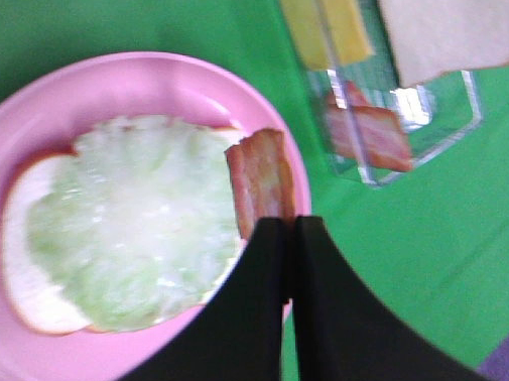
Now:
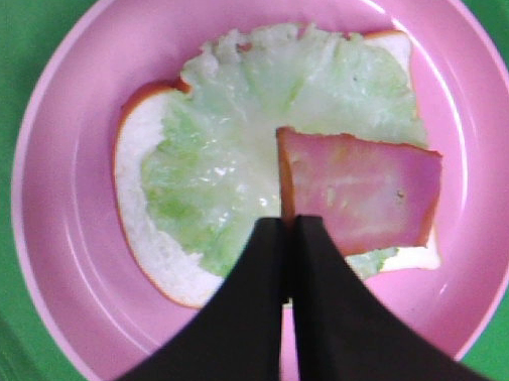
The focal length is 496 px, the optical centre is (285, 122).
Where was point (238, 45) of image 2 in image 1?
[123, 126]
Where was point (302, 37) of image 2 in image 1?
[170, 125]
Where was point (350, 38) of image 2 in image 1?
[202, 129]
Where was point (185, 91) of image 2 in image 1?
[76, 156]
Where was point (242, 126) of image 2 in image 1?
[115, 186]
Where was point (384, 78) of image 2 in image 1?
[223, 160]
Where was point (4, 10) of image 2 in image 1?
out of view
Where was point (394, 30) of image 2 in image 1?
[231, 127]
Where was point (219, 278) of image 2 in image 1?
[78, 307]
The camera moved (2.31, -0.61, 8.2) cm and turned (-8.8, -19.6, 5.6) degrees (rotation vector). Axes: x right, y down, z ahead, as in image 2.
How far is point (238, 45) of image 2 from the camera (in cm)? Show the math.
In image 1: (123, 126)
Lens distortion: small
Without the rotation = (123, 126) rotated by (8.8, 19.6, -5.6) degrees = (295, 57)
Parallax in x = 295 − 238 = 57 px
Pixels from centre = 295 − 285 = 10 px
Depth = (focal length × move right − pixels from centre × move ahead) ÷ parallax = (496 × 2.31 − 10 × 8.2) ÷ 57 = (1145.76 − 82) ÷ 57 = 1063.76 ÷ 57 = 18.7 cm
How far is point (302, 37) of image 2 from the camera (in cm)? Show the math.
In image 1: (170, 125)
Lens distortion: small
Without the rotation = (170, 125) rotated by (8.8, 19.6, -5.6) degrees = (339, 51)
Parallax in x = 339 − 302 = 37 px
Pixels from centre = 339 − 285 = 54 px
Depth = (focal length × move right − pixels from centre × move ahead) ÷ parallax = (496 × 2.31 − 54 × 8.2) ÷ 37 = (1145.76 − 442.8) ÷ 37 = 702.96 ÷ 37 = 19.0 cm
